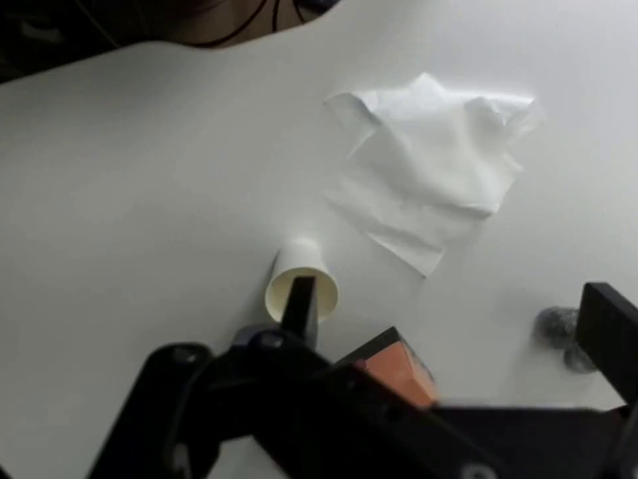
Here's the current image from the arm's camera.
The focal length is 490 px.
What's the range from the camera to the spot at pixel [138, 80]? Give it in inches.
22.7
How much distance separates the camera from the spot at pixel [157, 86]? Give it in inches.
22.9
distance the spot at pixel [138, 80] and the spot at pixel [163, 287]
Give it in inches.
10.6
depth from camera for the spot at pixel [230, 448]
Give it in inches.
32.1
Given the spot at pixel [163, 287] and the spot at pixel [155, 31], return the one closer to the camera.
spot at pixel [163, 287]
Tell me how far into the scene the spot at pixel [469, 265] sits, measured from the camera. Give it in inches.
28.0
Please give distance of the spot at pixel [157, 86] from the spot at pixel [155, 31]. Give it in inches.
32.3
